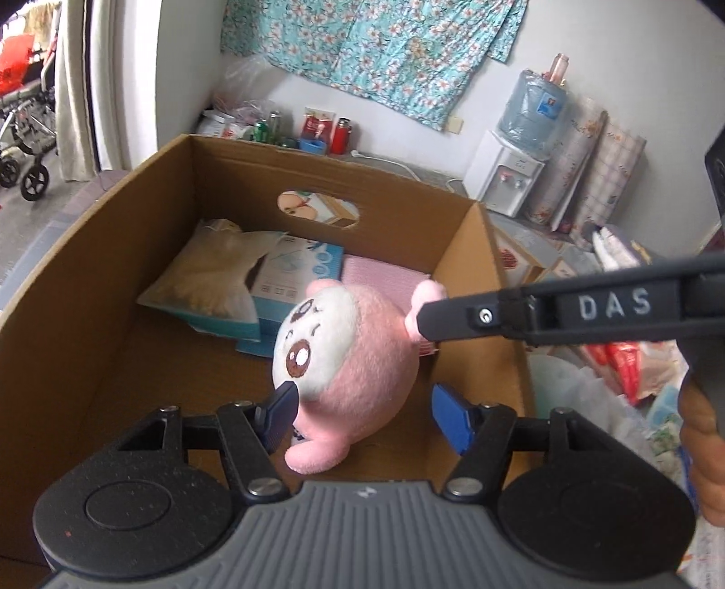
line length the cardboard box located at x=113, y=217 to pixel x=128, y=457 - 21.6 cm
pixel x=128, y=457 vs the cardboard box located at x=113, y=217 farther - the cardboard box located at x=113, y=217
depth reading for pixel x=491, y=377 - 18.2 cm
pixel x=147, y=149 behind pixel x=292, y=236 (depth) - 77.0 cm
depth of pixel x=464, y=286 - 26.2 cm
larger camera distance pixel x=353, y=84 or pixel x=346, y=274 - pixel x=353, y=84
